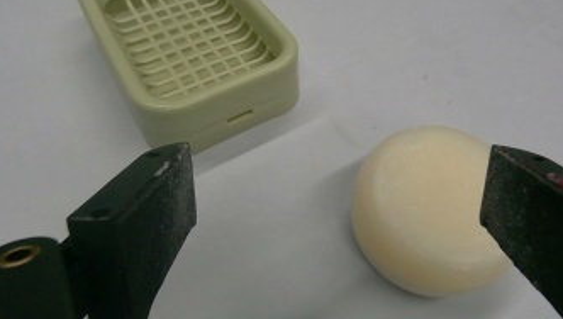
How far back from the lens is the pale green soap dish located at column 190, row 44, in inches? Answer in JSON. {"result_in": 7.9}
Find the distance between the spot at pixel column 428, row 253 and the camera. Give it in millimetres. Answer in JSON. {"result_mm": 127}
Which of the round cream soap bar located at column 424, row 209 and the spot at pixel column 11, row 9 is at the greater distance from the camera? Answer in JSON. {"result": "spot at pixel column 11, row 9"}
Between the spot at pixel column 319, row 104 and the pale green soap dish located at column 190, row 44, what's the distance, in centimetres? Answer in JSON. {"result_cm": 7.8}
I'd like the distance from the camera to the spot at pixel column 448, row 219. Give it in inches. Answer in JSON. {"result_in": 5.2}
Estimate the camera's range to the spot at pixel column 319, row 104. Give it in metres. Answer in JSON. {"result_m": 0.202}
